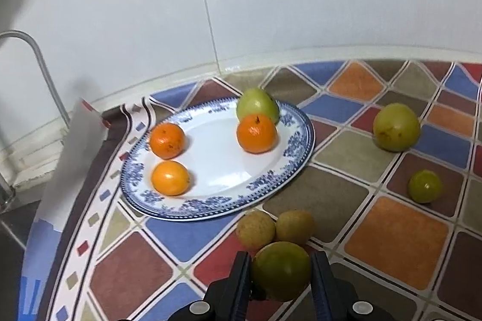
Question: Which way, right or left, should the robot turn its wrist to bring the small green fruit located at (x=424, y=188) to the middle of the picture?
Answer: Right

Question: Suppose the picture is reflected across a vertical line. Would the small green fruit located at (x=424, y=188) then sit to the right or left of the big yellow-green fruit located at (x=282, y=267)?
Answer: Left

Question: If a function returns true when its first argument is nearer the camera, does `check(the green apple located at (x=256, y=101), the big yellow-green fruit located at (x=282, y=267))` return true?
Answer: No

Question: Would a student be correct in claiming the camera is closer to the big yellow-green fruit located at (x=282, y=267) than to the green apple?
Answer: Yes

